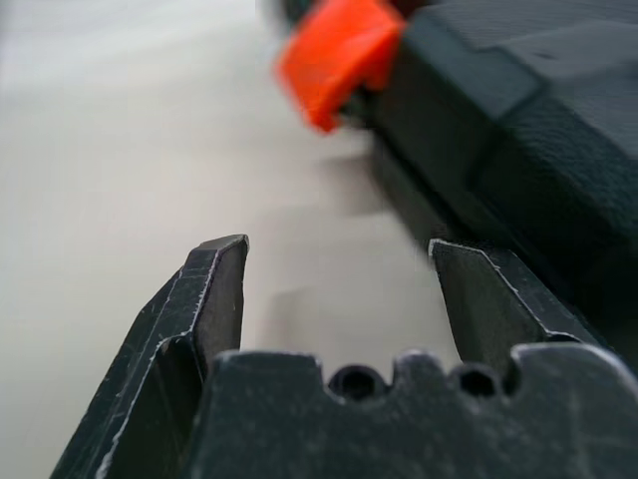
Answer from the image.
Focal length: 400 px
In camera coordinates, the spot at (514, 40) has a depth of 8 centimetres.
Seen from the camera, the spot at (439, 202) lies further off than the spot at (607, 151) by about 4 centimetres.
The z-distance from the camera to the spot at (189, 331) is 6 centimetres.
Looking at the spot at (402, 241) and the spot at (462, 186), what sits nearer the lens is the spot at (462, 186).
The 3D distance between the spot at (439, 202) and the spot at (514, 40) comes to 4 centimetres.
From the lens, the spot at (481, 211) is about 9 centimetres away.
